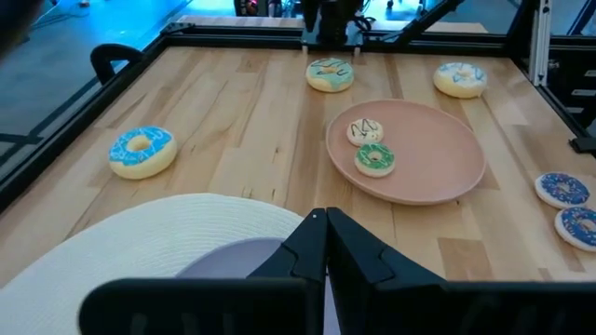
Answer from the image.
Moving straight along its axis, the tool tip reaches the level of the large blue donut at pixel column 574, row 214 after 18.4 centimeters.
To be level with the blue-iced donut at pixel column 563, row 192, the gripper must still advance 21.1 centimeters.
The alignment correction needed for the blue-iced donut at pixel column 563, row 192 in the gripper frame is 28.5 centimeters to the right and 8.2 centimeters down.
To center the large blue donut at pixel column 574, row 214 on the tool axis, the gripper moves 27.8 centimeters to the right and 9.5 centimeters down.
